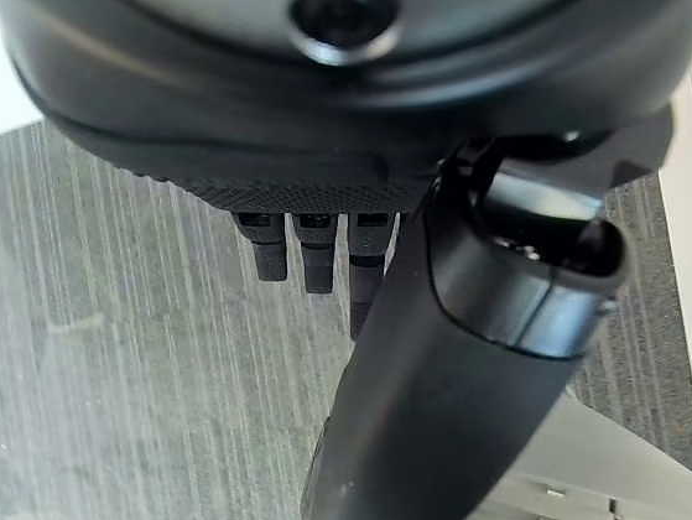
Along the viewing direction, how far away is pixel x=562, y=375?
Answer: 59 millimeters or so.
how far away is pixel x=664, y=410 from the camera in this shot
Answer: I'd say 508 millimeters.
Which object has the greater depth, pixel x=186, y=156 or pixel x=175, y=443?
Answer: Pixel x=175, y=443 is the more distant one.
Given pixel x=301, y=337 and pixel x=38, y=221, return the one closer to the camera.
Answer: Pixel x=301, y=337, I think.
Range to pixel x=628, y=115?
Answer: That's 54 millimeters.
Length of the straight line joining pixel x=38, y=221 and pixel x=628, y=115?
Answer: My estimate is 909 millimeters.
